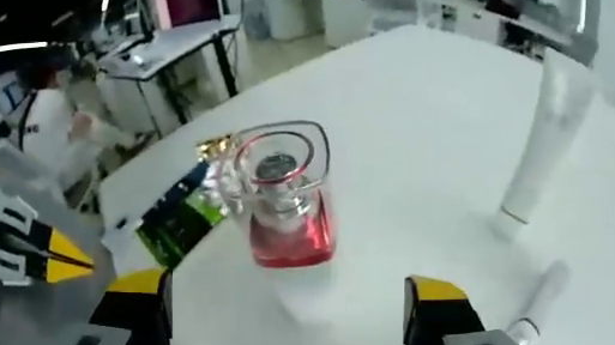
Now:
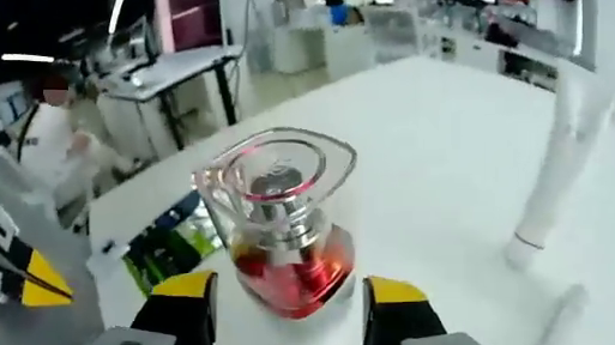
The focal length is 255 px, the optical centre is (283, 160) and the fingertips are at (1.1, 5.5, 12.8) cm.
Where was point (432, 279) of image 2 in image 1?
[419, 246]
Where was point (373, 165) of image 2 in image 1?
[365, 136]
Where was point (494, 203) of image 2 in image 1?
[483, 175]
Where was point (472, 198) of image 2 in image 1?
[461, 169]
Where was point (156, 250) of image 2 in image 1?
[168, 222]
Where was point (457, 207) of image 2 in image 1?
[445, 178]
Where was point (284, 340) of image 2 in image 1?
[282, 298]
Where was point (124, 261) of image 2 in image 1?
[138, 235]
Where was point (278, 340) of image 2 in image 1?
[277, 298]
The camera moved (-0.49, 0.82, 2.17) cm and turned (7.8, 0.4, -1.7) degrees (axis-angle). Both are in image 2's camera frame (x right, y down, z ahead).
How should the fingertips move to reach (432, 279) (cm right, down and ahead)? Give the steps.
Match in image 1: (419, 246)
Lens distortion: too large to triangulate
Depth ≈ 17.6 cm
Right of the camera ≈ 12.9 cm
Down from the camera ≈ 10.3 cm
Offset = (right, down, depth) - fingertips = (12.9, 10.3, 17.6) - (1.1, 5.5, 12.8) = (11.8, 4.8, 4.8) cm
Between the fingers? no
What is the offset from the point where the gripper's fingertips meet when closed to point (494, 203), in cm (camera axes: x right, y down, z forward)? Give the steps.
Match in image 1: (483, 175)
Lens distortion: too large to triangulate
Depth ≈ 22.4 cm
Right of the camera ≈ 25.2 cm
Down from the camera ≈ 5.1 cm
Offset = (right, down, depth) - fingertips = (25.2, 5.1, 22.4) - (1.1, 5.5, 12.8) = (24.1, -0.4, 9.6) cm
Between the fingers? no
